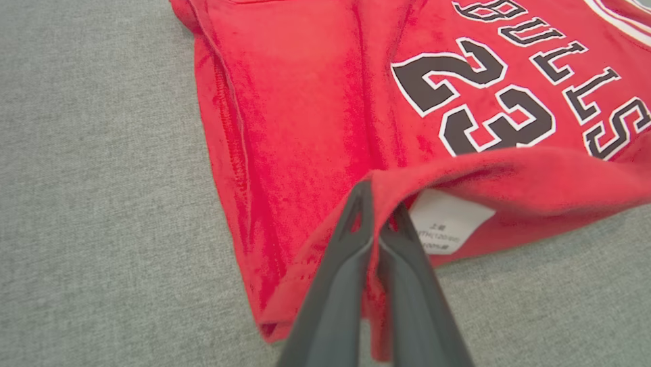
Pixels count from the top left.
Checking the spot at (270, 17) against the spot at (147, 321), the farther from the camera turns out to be the spot at (270, 17).
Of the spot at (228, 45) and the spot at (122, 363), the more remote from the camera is the spot at (228, 45).
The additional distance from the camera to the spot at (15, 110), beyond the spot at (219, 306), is 4.2 centimeters.
